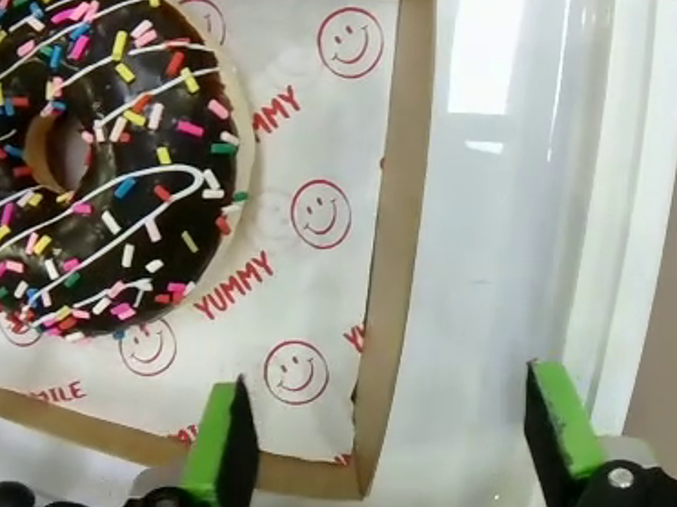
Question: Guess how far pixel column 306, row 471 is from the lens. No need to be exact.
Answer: The depth is 163 mm.

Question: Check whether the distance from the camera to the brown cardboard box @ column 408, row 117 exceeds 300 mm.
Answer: No.

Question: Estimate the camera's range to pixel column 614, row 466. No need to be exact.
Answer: Roughly 107 mm from the viewpoint.

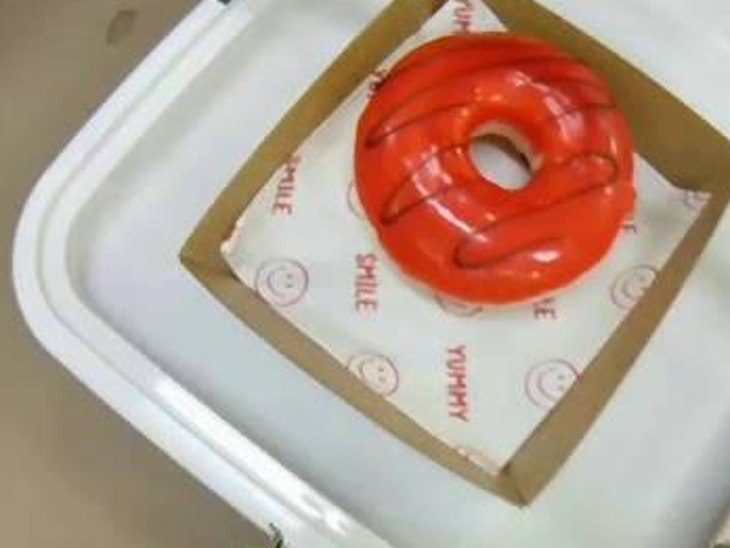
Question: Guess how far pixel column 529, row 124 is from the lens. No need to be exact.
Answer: The depth is 232 mm.

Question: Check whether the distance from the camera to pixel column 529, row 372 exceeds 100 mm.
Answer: Yes.

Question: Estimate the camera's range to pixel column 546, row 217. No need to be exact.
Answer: Roughly 225 mm from the viewpoint.

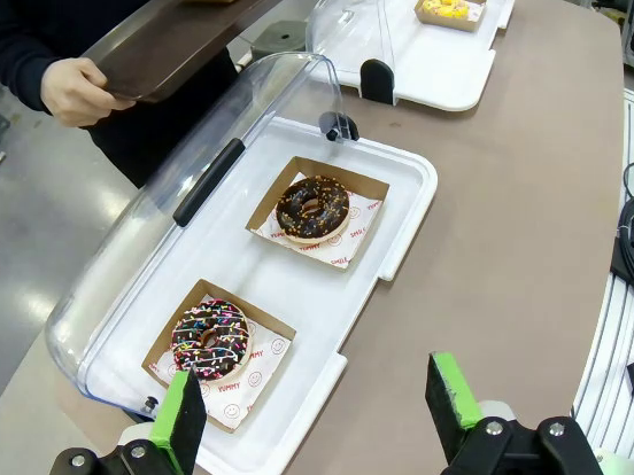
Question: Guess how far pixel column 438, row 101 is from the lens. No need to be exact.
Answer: The depth is 580 mm.

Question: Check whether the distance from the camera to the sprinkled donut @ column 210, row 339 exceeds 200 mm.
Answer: Yes.

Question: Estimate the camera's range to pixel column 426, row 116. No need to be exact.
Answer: Roughly 603 mm from the viewpoint.

